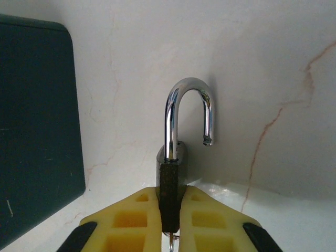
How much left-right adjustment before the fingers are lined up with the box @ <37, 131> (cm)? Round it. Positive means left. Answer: 7
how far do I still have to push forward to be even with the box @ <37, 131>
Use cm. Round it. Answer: 3
